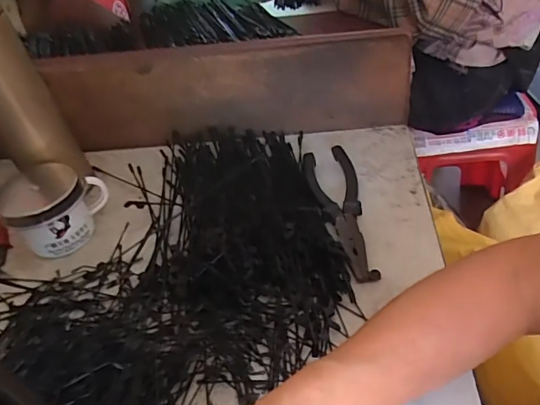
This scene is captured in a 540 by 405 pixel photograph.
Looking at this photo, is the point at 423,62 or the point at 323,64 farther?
the point at 423,62

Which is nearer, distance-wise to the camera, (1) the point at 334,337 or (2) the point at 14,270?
(1) the point at 334,337

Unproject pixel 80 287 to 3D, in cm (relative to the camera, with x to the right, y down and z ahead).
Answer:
(-17.0, 7.8, 46.1)

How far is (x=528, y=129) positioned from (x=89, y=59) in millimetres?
830

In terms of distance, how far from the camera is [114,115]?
0.594 m

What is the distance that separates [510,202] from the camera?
92.5 centimetres

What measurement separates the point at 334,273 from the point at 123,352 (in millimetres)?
176

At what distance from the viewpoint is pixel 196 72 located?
545 mm

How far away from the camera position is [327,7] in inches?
33.81

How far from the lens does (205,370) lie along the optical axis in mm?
367

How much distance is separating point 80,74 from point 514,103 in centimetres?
81.3

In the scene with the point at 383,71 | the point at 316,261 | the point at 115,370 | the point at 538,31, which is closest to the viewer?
the point at 115,370

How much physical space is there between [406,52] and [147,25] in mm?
471

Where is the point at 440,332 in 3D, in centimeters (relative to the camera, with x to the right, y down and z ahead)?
(10.5, 8.0, 27.5)

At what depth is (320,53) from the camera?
52.9 centimetres

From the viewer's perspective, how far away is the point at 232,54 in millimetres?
536

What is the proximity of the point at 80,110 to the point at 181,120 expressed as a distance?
114mm

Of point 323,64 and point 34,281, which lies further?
point 323,64

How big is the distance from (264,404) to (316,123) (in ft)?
1.307

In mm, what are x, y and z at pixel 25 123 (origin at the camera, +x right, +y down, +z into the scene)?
(-236, -78, 507)

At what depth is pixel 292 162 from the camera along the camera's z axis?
1.777 feet

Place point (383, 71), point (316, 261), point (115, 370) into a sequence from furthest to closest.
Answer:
point (383, 71) → point (316, 261) → point (115, 370)

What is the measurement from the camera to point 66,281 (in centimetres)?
46.8
